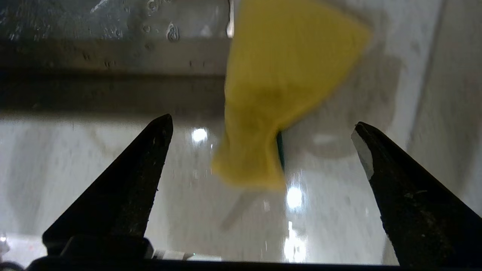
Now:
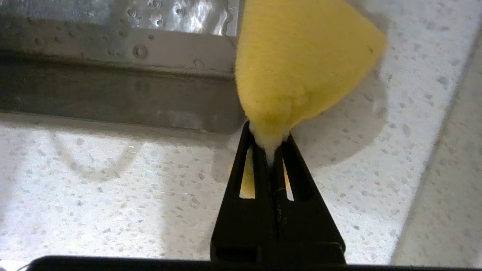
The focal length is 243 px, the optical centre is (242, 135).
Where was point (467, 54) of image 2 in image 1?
[433, 19]
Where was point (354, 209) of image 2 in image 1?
[343, 182]
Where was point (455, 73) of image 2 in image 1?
[425, 38]
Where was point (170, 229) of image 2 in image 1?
[174, 207]
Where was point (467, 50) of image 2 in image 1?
[433, 14]
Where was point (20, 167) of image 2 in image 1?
[50, 156]
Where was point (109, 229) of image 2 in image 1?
hidden
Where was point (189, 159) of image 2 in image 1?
[185, 141]
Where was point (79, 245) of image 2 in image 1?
hidden
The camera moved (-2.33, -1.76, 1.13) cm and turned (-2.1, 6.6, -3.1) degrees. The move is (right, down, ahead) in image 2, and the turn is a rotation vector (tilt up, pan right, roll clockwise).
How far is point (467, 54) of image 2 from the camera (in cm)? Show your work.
Same point in image 1: (433, 19)
Lens distortion: small
Without the rotation = (433, 19) rotated by (2.1, -6.6, 3.1) degrees = (400, 27)
Parallax in x = 400 − 467 = -67 px
Pixels from centre = 400 − 242 = 158 px
Depth = (focal length × move right − pixels from centre × move ahead) ÷ parallax = (243 × (-2.33) − 158 × 1.13) ÷ (-67) = (-566.19 − 178.54) ÷ (-67) = -744.73 ÷ (-67) = 11.1 cm
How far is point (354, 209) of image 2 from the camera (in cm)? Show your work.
Same point in image 1: (343, 182)
Lens distortion: small
Without the rotation = (343, 182) rotated by (2.1, -6.6, 3.1) degrees = (309, 176)
Parallax in x = 309 − 354 = -45 px
Pixels from centre = 309 − 242 = 67 px
Depth = (focal length × move right − pixels from centre × move ahead) ÷ parallax = (243 × (-2.33) − 67 × 1.13) ÷ (-45) = (-566.19 − 75.71) ÷ (-45) = -641.9 ÷ (-45) = 14.3 cm
